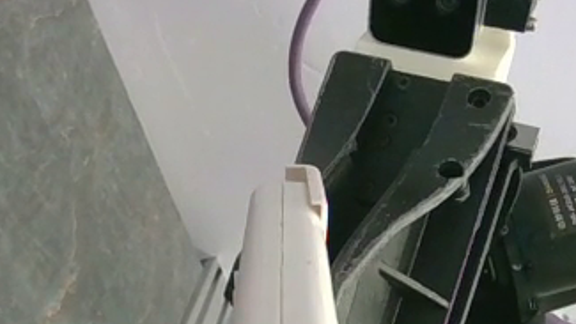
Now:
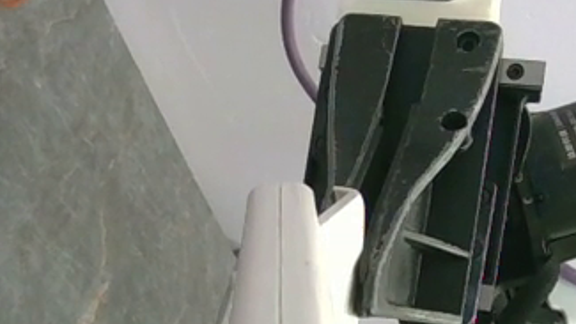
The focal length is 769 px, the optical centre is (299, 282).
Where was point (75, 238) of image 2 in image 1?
[46, 227]
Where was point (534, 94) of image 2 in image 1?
moved
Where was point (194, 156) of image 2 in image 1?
[167, 163]
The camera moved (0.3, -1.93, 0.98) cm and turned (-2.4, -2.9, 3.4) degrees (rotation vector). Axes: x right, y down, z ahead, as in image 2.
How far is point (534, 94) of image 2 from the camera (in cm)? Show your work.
Same point in image 1: it moved, so can't triangulate
Estimated depth ≈ 27.0 cm
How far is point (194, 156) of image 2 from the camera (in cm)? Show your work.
Same point in image 1: (167, 163)
Lens distortion: small
With the camera's turn undone = (167, 163) rotated by (2.4, 2.9, -3.4) degrees = (198, 138)
Parallax in y = 138 - 156 = -18 px
Pixels from centre = 138 - 282 = -144 px
Depth = (focal length × move down - pixels from centre × move ahead) / parallax = (769 × (-1.93) - (-144) × 0.98) / (-18) = (-1484.17 - (-141.12)) / (-18) = -1343.05 / (-18) = 74.6 cm
